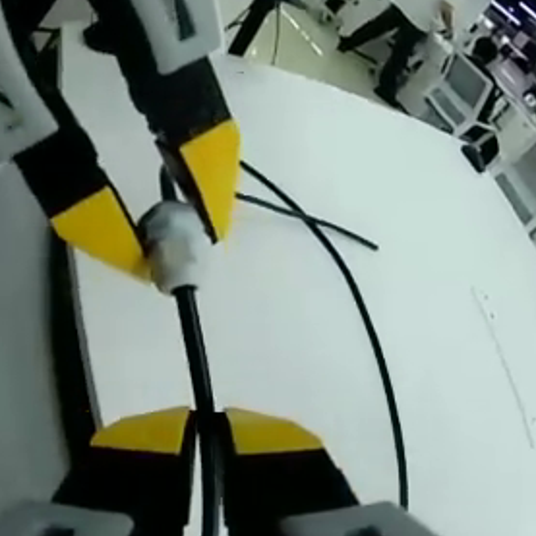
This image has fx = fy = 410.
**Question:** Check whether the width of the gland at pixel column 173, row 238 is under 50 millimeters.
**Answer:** yes

